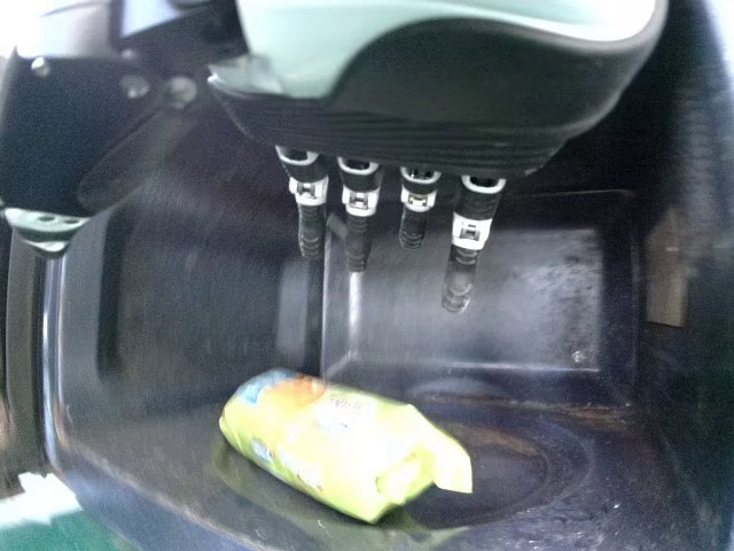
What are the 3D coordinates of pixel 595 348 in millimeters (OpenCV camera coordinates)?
(174, 82, 309)

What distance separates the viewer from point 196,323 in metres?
0.299

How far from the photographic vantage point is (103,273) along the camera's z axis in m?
0.229

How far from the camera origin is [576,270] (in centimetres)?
32.8

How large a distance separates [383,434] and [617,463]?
0.398 ft

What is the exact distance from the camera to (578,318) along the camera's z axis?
0.323 meters

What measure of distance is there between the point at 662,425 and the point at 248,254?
0.322 metres

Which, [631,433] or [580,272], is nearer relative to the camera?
[631,433]

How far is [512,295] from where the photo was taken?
35.5 cm

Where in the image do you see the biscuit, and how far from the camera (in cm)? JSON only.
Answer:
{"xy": [334, 441], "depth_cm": 16.6}

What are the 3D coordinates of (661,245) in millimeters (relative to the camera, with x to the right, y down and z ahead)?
(144, -1, 187)

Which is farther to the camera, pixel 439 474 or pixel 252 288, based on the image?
pixel 252 288

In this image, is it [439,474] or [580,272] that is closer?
[439,474]

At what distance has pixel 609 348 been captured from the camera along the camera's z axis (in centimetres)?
29.9

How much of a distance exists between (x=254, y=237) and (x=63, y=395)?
201mm

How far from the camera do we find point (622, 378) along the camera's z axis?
0.926ft

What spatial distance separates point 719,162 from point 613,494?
13.7cm

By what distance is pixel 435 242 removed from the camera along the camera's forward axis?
396mm
